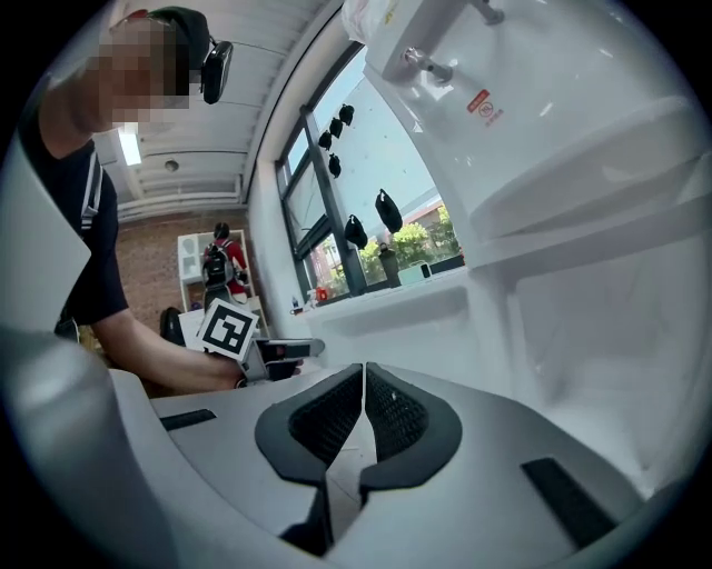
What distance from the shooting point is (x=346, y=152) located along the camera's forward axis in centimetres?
110.5

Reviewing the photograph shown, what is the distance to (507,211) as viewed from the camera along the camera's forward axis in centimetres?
11.0

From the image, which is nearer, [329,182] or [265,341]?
[265,341]

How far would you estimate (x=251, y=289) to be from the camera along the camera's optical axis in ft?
7.557

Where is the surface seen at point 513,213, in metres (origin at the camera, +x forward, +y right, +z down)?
(0.107, 0.124, -0.058)

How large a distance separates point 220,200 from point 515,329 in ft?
11.438

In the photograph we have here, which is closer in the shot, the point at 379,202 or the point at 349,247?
the point at 379,202

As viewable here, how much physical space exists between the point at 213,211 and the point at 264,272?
172.0cm

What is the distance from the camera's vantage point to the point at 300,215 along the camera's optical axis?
1.710 meters

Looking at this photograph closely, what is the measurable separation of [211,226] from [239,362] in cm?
333.9

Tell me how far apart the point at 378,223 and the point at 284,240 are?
137.9 centimetres

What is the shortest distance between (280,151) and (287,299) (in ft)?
6.714

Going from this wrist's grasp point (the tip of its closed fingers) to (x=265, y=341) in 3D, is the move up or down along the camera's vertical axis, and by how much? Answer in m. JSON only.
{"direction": "down", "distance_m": 0.028}

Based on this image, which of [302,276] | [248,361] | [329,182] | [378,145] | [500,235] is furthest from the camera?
[302,276]

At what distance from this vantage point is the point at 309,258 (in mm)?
1812

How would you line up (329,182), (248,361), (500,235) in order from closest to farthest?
(500,235), (248,361), (329,182)

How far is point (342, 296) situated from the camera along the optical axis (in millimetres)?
1396

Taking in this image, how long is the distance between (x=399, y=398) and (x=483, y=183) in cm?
21.1

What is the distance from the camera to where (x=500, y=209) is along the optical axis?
11.5 centimetres

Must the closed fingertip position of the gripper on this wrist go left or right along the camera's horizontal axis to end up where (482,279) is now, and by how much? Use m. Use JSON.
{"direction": "right", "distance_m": 0.154}

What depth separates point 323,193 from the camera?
127.2 centimetres

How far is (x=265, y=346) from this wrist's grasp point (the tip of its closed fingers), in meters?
0.169

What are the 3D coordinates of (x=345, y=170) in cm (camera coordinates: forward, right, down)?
(115.0, -14.2, -86.9)

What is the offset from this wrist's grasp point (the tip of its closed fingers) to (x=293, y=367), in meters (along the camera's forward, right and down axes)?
(0.162, -0.118, 0.096)

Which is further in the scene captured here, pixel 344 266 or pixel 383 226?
pixel 344 266

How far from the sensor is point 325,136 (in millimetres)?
1192

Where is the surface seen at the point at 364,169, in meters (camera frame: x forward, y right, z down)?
(1.031, 0.003, -0.787)
